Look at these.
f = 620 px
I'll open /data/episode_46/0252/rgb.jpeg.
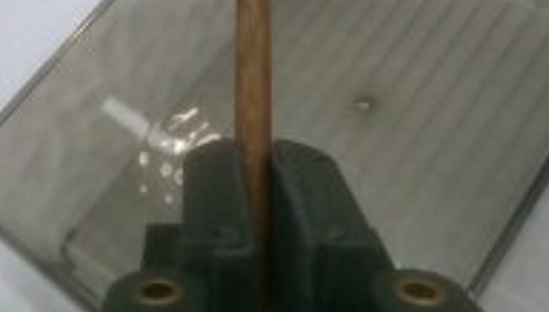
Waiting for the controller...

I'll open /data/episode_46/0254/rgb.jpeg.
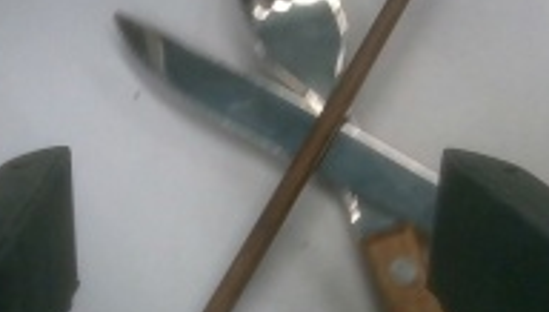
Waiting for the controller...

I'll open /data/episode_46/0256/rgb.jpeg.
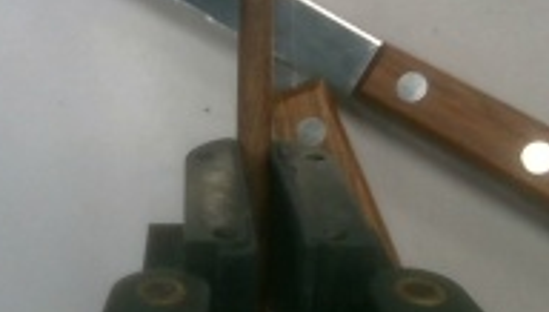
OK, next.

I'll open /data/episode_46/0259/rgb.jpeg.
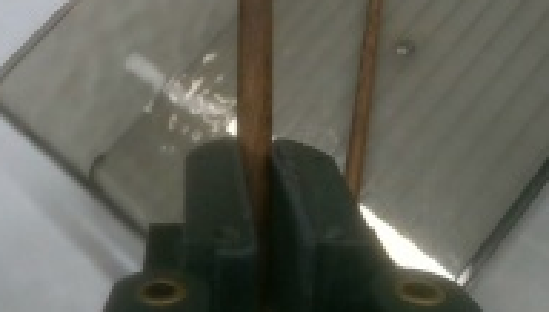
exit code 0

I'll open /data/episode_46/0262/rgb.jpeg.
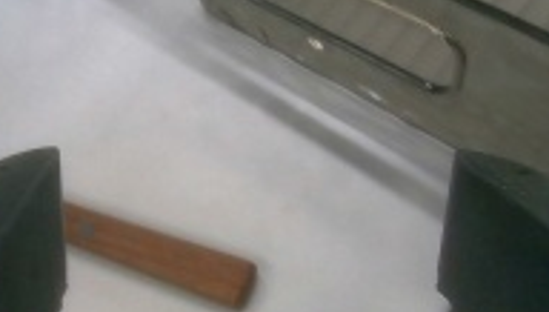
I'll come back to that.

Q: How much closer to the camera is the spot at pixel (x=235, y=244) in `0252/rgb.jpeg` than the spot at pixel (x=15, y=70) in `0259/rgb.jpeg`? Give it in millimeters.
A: 131 millimetres.
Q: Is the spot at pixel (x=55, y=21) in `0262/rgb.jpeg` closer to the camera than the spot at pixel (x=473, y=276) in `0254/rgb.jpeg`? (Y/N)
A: N.
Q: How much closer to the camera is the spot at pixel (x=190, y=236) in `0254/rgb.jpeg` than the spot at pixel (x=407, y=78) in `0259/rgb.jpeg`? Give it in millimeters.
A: 92 millimetres.
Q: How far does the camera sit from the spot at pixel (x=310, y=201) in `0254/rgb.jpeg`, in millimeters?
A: Roughly 168 millimetres.
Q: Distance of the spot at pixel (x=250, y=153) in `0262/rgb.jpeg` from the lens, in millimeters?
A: Roughly 229 millimetres.
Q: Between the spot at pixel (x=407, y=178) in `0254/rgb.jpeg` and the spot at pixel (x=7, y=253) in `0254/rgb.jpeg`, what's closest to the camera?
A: The spot at pixel (x=7, y=253) in `0254/rgb.jpeg`.
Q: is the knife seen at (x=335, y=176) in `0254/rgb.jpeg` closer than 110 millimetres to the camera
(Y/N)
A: N.
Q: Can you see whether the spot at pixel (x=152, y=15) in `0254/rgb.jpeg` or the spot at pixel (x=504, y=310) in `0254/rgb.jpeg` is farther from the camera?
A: The spot at pixel (x=152, y=15) in `0254/rgb.jpeg`.
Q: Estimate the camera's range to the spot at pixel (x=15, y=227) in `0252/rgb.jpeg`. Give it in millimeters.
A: Roughly 227 millimetres.
